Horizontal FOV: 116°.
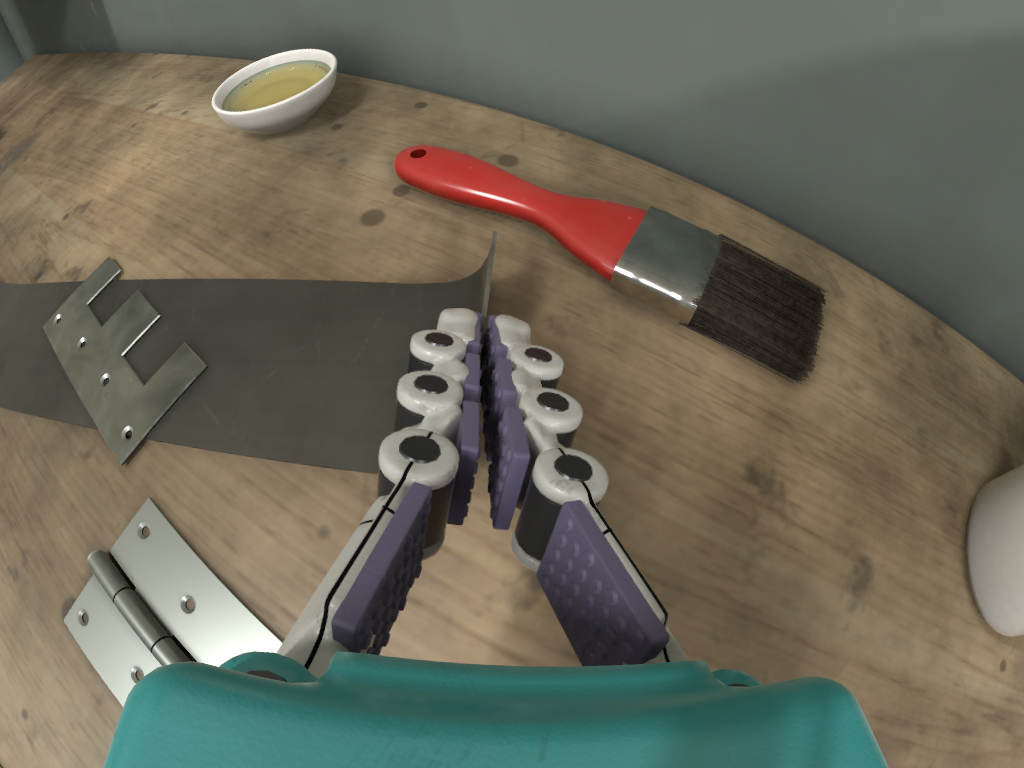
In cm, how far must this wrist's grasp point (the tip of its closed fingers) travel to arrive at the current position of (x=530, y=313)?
6.4

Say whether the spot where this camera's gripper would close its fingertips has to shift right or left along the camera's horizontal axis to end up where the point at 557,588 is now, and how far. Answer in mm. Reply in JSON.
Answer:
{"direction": "right", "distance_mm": 18}

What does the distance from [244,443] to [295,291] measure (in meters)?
0.07

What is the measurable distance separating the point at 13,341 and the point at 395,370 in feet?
0.82

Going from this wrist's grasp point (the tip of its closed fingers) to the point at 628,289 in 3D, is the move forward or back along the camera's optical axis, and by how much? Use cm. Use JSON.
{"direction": "forward", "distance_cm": 5.4}

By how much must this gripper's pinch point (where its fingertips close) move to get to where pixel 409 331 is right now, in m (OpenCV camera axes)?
(-0.032, -0.016, 0.049)

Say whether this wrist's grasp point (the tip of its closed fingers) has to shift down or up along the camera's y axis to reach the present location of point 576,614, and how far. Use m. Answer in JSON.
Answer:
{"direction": "down", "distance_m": 0.045}

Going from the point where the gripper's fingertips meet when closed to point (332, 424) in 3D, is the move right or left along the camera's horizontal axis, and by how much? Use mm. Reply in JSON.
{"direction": "left", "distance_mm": 57}

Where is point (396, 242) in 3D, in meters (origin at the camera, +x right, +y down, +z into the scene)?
(-0.054, -0.066, 0.223)

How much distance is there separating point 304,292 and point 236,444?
0.07 meters

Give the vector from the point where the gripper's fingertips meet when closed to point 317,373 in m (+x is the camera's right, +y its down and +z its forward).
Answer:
(-0.067, 0.000, 0.039)

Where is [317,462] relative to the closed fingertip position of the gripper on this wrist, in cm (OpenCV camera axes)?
(-6.1, 3.3, 2.2)

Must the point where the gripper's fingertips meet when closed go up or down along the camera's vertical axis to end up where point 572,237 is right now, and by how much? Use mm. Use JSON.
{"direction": "up", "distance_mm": 59}

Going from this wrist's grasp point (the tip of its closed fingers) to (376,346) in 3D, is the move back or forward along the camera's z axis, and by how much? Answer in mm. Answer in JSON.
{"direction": "forward", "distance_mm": 46}

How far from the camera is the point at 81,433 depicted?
17.2cm

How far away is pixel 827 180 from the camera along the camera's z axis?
20.7cm

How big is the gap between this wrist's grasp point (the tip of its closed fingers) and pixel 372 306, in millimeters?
79

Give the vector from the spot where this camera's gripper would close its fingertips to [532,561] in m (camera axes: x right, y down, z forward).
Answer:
(0.014, 0.041, -0.050)

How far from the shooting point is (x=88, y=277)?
211mm

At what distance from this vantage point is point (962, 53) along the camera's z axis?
115 millimetres
